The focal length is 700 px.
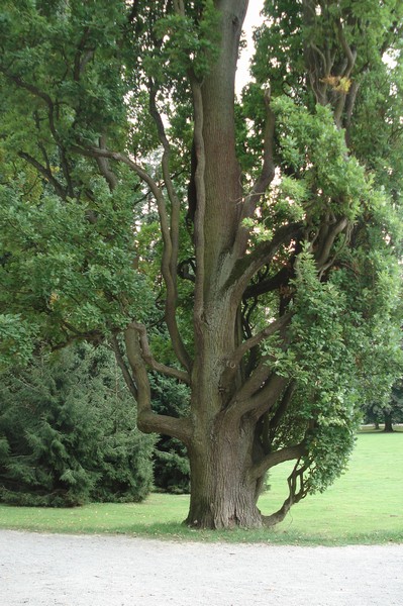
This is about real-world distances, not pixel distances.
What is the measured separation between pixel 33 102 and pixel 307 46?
15.5 ft

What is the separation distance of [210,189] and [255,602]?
7773 millimetres

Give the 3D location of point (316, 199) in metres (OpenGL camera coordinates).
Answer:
(1.75, 1.58, -10.60)

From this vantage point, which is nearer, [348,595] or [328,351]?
[348,595]

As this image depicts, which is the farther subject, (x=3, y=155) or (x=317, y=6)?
(x=3, y=155)

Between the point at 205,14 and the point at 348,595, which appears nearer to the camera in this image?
the point at 348,595

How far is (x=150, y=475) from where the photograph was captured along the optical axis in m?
20.5

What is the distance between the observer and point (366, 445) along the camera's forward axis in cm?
4744

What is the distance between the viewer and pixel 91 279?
10.6 metres

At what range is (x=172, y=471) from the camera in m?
23.1

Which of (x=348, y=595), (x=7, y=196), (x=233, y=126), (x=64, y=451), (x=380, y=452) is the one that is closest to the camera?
(x=348, y=595)

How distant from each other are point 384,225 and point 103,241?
178 inches

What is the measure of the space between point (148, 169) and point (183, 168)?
3.14 m

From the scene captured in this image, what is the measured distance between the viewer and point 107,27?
10805mm

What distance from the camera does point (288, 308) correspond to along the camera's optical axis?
11852 mm

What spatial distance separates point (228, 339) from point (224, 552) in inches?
152

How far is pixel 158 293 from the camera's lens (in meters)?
15.0

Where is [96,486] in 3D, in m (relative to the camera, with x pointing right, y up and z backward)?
(-2.98, -5.20, -19.78)

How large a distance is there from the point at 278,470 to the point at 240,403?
25.1 m

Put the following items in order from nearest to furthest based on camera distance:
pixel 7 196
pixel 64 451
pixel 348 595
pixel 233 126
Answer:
pixel 348 595
pixel 7 196
pixel 233 126
pixel 64 451

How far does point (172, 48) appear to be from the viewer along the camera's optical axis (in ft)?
36.2

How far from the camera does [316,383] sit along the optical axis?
10.6 m

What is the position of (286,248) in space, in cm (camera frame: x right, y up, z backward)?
(156, 99, -1277)
